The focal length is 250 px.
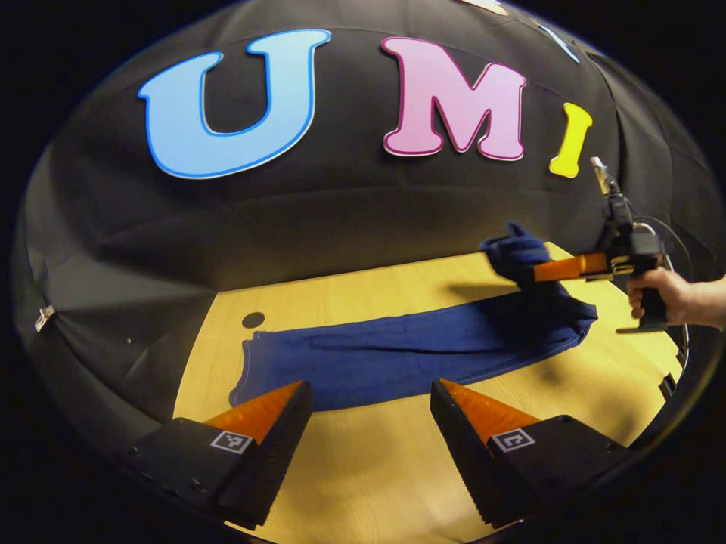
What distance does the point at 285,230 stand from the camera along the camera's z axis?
459 millimetres

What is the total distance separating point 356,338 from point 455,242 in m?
0.37

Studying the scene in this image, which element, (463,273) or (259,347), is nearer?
(259,347)

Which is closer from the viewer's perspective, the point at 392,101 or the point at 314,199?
the point at 392,101

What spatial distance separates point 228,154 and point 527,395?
0.65 metres

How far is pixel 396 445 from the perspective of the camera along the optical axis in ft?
0.82

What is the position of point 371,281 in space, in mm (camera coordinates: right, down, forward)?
(21, 26, 583)

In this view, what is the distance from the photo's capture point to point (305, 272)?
56.6 centimetres

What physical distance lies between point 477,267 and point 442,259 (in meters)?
0.10

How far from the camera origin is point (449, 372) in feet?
1.13

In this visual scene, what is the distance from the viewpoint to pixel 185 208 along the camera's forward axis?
350 millimetres

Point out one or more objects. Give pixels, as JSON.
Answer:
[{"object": "wooden table", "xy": [355, 468]}]

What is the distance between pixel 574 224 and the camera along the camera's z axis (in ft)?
1.98

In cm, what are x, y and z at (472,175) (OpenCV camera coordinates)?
(22.8, -23.2, 43.5)

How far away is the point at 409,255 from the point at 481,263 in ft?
0.68

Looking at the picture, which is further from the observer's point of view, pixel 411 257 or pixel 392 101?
pixel 411 257

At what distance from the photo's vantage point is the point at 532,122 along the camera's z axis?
341 millimetres

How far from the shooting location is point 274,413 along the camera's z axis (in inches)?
3.86
